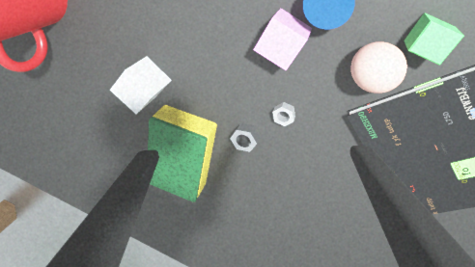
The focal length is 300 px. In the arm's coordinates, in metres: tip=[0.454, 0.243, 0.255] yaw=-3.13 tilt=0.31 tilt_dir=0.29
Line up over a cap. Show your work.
Cap: pixel (329, 1)
Where the gripper would land: (312, 19)
Gap right in the image: about 0.014 m
Gap up in the image: about 0.021 m
Image right, in the arm's axes = (cos(yaw), sin(yaw)) = (cos(-3.13), sin(-3.13)) = (-1.000, -0.012)
Image up, in the arm's axes = (-sin(yaw), cos(yaw)) = (0.012, -1.000)
Move = gap right * image right + gap up * image up = 0.014 * (-1.000, -0.012) + 0.021 * (0.012, -1.000) = (-0.014, -0.021) m
Goal = tip + move = (0.454, 0.243) + (-0.014, -0.021) = (0.440, 0.222) m
Length of the move = sqrt((-0.014)^2 + (-0.021)^2) = 0.025 m
Lined up to begin with (within 0.02 m)? 0.025 >= 0.02, so no
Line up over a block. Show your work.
Block: pixel (283, 39)
Where the gripper would land: (312, 19)
Gap right in the image: about -0.018 m
Gap up in the image: about -0.008 m
Image right, in the arm's axes = (cos(yaw), sin(yaw)) = (cos(-3.13), sin(-3.13)) = (-1.000, -0.012)
Image up, in the arm's axes = (-sin(yaw), cos(yaw)) = (0.012, -1.000)
Move = gap right * image right + gap up * image up = -0.018 * (-1.000, -0.012) + (-0.008) * (0.012, -1.000) = (0.018, 0.008) m
Goal = tip + move = (0.454, 0.243) + (0.018, 0.008) = (0.472, 0.251) m
Length of the move = sqrt(0.018^2 + 0.008^2) = 0.01970 m
Lined up to begin with (within 0.02 m)? 0.01970 < 0.02, so yes
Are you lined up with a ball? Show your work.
Ball: pixel (378, 66)
Where the gripper would land: (312, 19)
Gap right in the image: about 0.053 m
Gap up in the image: about -0.022 m
Image right, in the arm's axes = (cos(yaw), sin(yaw)) = (cos(-3.13), sin(-3.13)) = (-1.000, -0.012)
Image up, in the arm's axes = (-sin(yaw), cos(yaw)) = (0.012, -1.000)
Move = gap right * image right + gap up * image up = 0.053 * (-1.000, -0.012) + (-0.022) * (0.012, -1.000) = (-0.053, 0.021) m
Goal = tip + move = (0.454, 0.243) + (-0.053, 0.021) = (0.401, 0.264) m
Length of the move = sqrt((-0.053)^2 + 0.021^2) = 0.057 m
Lined up (within 0.02 m)? 0.057 >= 0.02, so no
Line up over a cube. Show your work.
Cube: pixel (140, 84)
Where the gripper would land: (312, 19)
Gap right in the image: about -0.157 m
Gap up in the image: about -0.062 m
Image right, in the arm's axes = (cos(yaw), sin(yaw)) = (cos(-3.13), sin(-3.13)) = (-1.000, -0.012)
Image up, in the arm's axes = (-sin(yaw), cos(yaw)) = (0.012, -1.000)
Move = gap right * image right + gap up * image up = -0.157 * (-1.000, -0.012) + (-0.062) * (0.012, -1.000) = (0.156, 0.064) m
Goal = tip + move = (0.454, 0.243) + (0.156, 0.064) = (0.610, 0.307) m
Length of the move = sqrt(0.156^2 + 0.064^2) = 0.169 m
Lined up to begin with (within 0.02 m)? 0.169 >= 0.02, so no
